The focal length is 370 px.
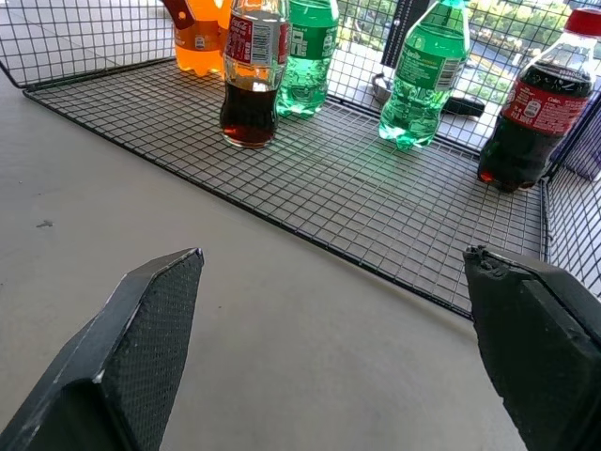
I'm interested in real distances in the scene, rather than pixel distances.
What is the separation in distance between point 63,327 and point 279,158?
22.5cm

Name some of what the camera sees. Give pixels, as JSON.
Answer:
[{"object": "glass bottle", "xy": [252, 76]}]

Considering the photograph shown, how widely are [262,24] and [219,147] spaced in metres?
0.11

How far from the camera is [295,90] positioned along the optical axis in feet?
1.28

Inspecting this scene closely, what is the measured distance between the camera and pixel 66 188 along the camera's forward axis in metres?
0.25

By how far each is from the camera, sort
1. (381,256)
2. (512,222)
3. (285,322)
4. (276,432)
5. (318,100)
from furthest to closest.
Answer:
(318,100), (512,222), (381,256), (285,322), (276,432)

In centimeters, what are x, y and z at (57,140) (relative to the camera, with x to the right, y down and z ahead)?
(-19.1, -6.7, 29.4)

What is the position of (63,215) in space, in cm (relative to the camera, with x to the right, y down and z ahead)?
(-14.5, -0.5, 23.0)

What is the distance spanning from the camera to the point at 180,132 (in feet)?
1.14

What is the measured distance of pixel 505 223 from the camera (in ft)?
1.04

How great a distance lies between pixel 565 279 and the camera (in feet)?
0.23

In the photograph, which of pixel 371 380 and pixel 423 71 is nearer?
pixel 371 380

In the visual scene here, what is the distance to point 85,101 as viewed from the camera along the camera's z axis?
35.8 centimetres

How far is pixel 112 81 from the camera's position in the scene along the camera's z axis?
40.6cm

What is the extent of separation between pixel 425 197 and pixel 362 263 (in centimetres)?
12.1

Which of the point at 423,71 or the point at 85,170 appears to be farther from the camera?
the point at 423,71

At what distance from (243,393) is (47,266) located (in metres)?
0.13

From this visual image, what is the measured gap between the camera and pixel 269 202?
28.4 cm
